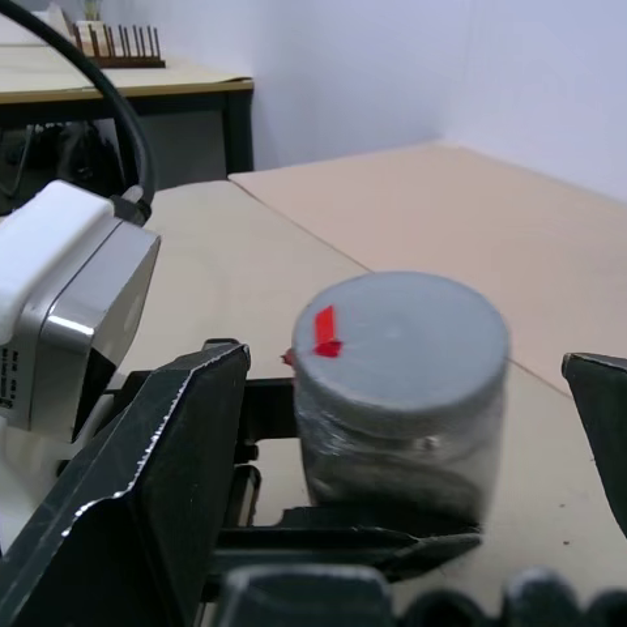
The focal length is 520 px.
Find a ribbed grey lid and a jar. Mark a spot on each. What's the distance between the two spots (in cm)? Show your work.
Ribbed grey lid: at (419, 365), depth ≈ 11.5 cm
Jar: at (417, 408), depth ≈ 10.7 cm
Gap across the image ≈ 0.8 cm
Depth gap = 11.5 - 10.7 = 0.8 cm
Straight-line distance = sqrt(gap across the image^2 + depth gap^2) = sqrt(0.8^2 + 0.8^2) = 1.1 cm
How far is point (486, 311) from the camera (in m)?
0.126
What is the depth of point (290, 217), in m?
0.541
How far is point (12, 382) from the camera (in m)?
0.103
